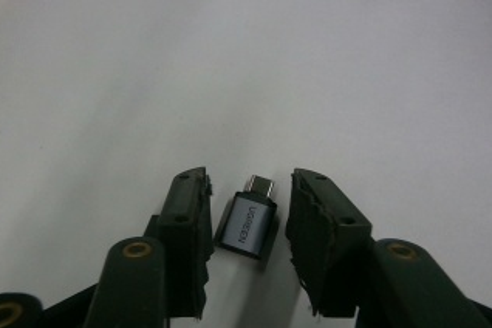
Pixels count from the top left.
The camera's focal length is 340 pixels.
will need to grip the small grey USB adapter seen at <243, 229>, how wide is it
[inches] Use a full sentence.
The span of the small grey USB adapter seen at <243, 229> from edge to edge is 0.6 in.
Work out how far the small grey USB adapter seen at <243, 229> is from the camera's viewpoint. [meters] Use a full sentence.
The z-distance from the camera to the small grey USB adapter seen at <243, 229> is 0.105 m.
